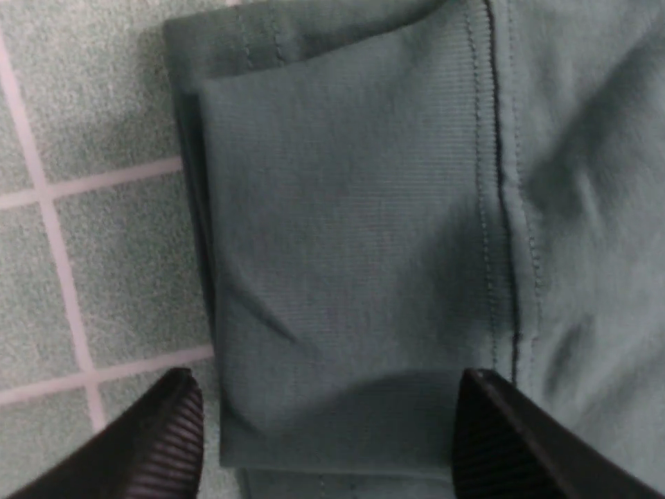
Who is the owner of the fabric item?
The photo cannot show that.

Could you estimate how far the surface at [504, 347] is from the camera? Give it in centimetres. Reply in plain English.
About 12.0 centimetres.

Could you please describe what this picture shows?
A folded dark grey-green fabric item with stitched seams lies on a speckled tiled surface with pale pinkish lines, and two black gripper fingers are visible at the lower edge.

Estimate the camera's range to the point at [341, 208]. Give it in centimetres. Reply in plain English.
The point at [341, 208] sits about 11.8 centimetres away.

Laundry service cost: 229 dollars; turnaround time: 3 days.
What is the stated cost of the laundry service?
229 dollars

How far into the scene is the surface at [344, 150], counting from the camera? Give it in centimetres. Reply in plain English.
I'd estimate 11.9 centimetres.

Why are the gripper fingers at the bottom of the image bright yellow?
The gripper fingers are black, not bright yellow.

